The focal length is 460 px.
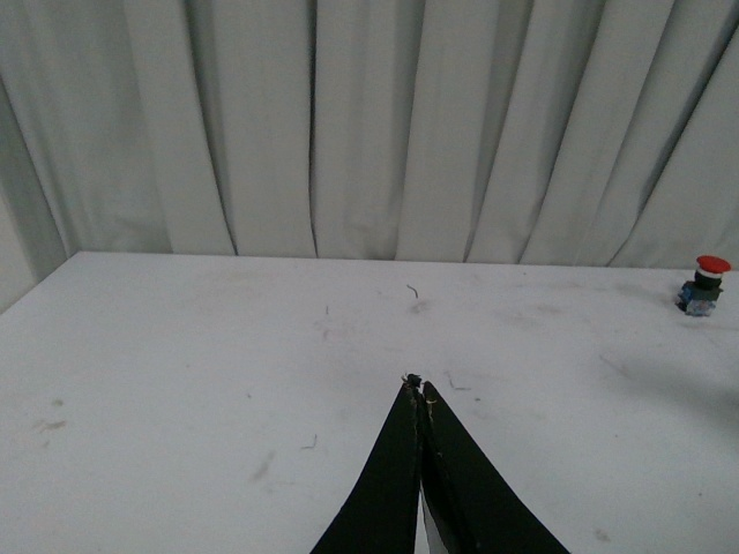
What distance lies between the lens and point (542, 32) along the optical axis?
513 millimetres

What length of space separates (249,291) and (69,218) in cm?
30.0

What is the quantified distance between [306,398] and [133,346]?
0.222m

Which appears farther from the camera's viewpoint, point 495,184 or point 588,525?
point 495,184

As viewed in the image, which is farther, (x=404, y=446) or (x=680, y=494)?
(x=680, y=494)

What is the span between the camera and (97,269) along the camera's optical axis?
0.664m

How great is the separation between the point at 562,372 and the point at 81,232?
0.697 m

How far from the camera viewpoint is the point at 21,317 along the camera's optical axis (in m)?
0.566

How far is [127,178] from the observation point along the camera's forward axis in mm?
633

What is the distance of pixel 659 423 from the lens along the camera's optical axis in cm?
45.5

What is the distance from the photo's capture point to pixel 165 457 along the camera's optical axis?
39.8 centimetres

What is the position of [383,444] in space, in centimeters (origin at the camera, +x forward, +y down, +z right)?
(7.7, 2.7, 0.2)

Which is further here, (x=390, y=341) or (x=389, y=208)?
(x=389, y=208)

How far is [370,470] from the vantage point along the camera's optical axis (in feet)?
0.234

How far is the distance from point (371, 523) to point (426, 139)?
57.0 centimetres

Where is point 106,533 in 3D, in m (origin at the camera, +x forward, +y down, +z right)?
(0.340, 0.186, -0.196)

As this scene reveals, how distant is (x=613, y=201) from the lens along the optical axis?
2.115 ft
